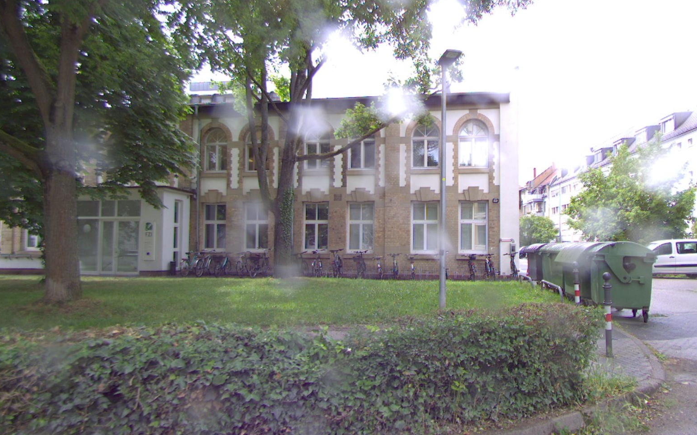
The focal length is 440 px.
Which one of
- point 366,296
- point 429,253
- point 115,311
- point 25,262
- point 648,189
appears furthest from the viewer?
point 648,189

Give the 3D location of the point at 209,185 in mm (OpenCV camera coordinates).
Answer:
(-6558, -1453, 21688)

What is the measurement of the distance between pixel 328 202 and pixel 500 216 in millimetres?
7609

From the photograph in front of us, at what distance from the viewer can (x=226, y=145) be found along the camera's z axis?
847 inches

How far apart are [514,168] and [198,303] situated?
14361mm

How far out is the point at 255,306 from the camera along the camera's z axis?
8366 mm

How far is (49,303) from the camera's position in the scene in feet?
25.5

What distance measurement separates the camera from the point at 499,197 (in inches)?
732

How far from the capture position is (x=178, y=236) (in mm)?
21132

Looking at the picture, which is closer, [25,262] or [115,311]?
[115,311]

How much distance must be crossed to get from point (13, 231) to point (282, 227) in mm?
17350

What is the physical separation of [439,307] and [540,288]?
4402mm

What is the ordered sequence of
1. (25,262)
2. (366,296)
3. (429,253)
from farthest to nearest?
(25,262) > (429,253) > (366,296)

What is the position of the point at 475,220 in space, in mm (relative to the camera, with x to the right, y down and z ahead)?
(5711, 120, 19567)

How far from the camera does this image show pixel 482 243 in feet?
62.6

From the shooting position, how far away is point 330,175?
66.8 feet

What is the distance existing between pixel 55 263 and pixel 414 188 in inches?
554

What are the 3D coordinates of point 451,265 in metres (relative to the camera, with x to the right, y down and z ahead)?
(4.50, 2.00, 18.99)

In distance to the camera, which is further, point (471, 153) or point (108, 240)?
point (108, 240)

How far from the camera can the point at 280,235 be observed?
14.6 metres

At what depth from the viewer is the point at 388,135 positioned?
19.8 metres

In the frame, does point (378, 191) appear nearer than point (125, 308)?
No

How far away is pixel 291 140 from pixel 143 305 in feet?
24.8
